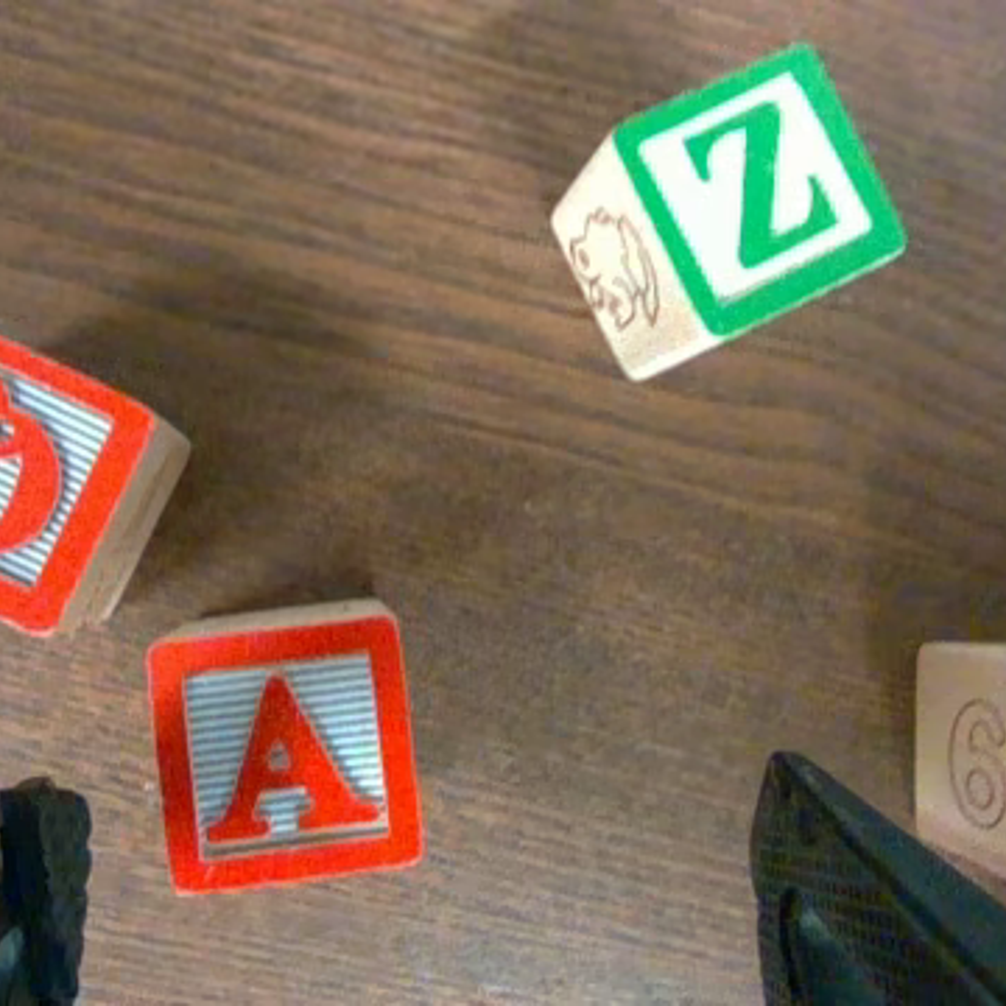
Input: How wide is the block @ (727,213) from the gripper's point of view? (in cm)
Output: 4.3
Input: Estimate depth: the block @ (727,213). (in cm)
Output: 11.7
